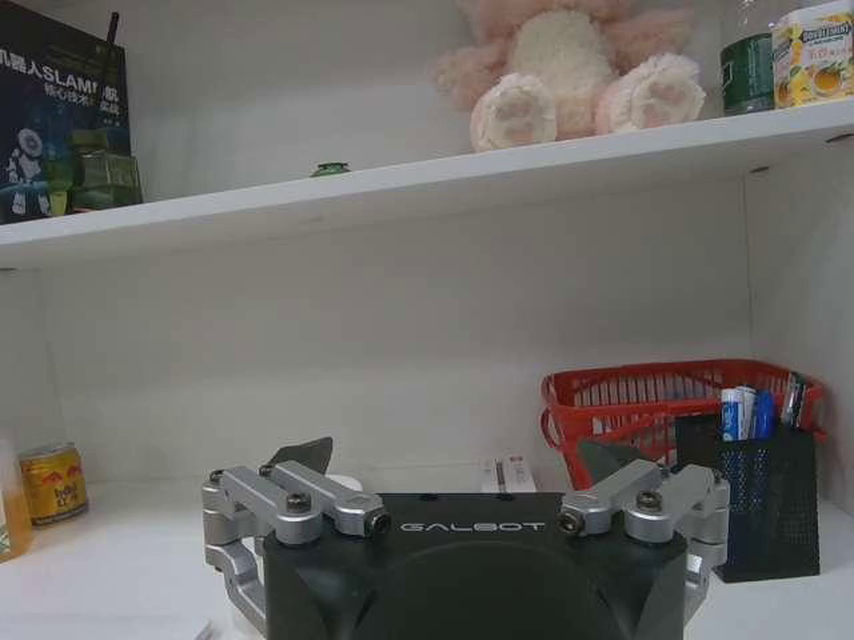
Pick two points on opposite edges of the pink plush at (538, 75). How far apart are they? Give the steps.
Actual size ≈ 24.2 cm
Endpoints: (434, 75), (698, 75)
Size in the image = 698 − 434 = 264 px
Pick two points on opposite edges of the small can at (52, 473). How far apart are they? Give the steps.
Actual size ≈ 9.1 cm
Endpoints: (47, 446), (62, 519)
Size in the image = √((62 − 47)² + (519 − 446)²) = 75 px
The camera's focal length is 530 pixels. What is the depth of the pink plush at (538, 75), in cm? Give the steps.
Depth = focal length × actual size ÷ size in the image = 530 × 24.2 ÷ 264 = 48.6 cm
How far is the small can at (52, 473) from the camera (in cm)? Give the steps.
Depth = focal length × actual size ÷ size in the image = 530 × 9.1 ÷ 75 = 64.3 cm
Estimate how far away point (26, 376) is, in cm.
73.4
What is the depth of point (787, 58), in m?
0.41
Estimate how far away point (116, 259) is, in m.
0.74
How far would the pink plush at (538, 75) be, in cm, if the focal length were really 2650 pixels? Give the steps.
Depth = focal length × actual size ÷ size in the image = 2650 × 24.2 ÷ 264 = 242.9 cm
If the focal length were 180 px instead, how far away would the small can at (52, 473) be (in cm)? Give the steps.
Depth = focal length × actual size ÷ size in the image = 180 × 9.1 ÷ 75 = 21.8 cm
